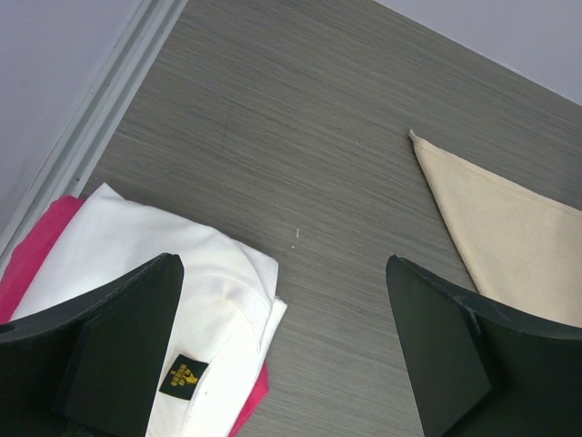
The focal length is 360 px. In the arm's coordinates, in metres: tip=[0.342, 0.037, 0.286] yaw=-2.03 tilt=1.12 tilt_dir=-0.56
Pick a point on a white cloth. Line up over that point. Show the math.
White cloth: pixel (229, 314)
Spot straight below the gripper: (244, 289)
Error right in the image ≈ -0.014 m
Error up in the image ≈ -0.025 m
Image right, in the arm's axes = (cos(yaw), sin(yaw)) = (cos(-2.03), sin(-2.03)) = (-0.443, -0.896)
Image up, in the arm's axes = (-sin(yaw), cos(yaw)) = (0.896, -0.443)
Move = error right × image right + error up × image up = -0.014 × (-0.443, -0.896) + (-0.025) × (0.896, -0.443) = (-0.016, 0.024) m
Target = tip + move = (0.342, 0.037) + (-0.016, 0.024) = (0.326, 0.061) m
Length of the move = √((-0.016)² + 0.024²) = 0.029 m
Lined up before moving (within 0.02 m)? 0.029 ≥ 0.02, so no
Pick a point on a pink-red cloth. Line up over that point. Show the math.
Pink-red cloth: pixel (29, 255)
Spot straight below the gripper: (244, 289)
Error right in the image ≈ -0.203 m
Error up in the image ≈ 0.030 m
Image right, in the arm's axes = (cos(yaw), sin(yaw)) = (cos(-2.03), sin(-2.03)) = (-0.443, -0.896)
Image up, in the arm's axes = (-sin(yaw), cos(yaw)) = (0.896, -0.443)
Move = error right × image right + error up × image up = -0.203 × (-0.443, -0.896) + 0.030 × (0.896, -0.443) = (0.117, 0.169) m
Target = tip + move = (0.342, 0.037) + (0.117, 0.169) = (0.459, 0.206) m
Length of the move = √(0.117² + 0.169²) = 0.206 m
Lined up before moving (within 0.02 m)? 0.206 ≥ 0.02, so no
